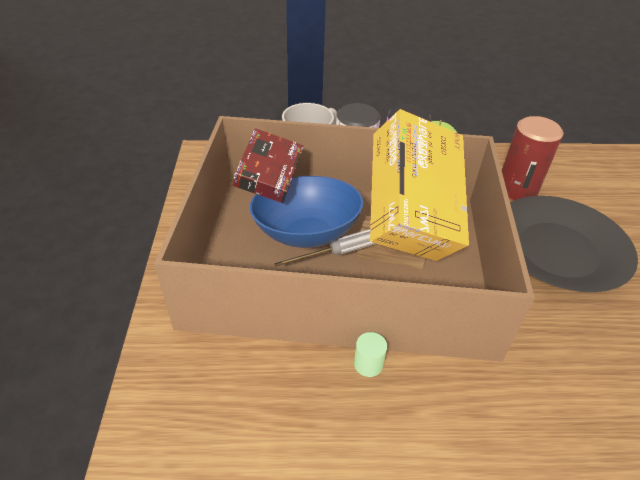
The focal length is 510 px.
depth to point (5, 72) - 270 cm
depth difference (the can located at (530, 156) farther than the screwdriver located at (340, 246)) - 10 cm
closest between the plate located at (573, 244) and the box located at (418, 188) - the box
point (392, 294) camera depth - 54 cm
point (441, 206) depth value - 58 cm
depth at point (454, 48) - 306 cm
